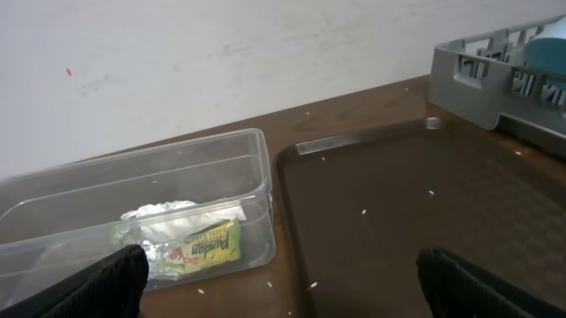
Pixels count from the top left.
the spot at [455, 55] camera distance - 46.7 centimeters
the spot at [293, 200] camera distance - 36.6 centimeters
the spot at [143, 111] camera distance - 55.8 centimeters
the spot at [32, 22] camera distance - 45.3 centimeters
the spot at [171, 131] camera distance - 58.9 centimeters
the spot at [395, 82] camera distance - 66.3 centimeters
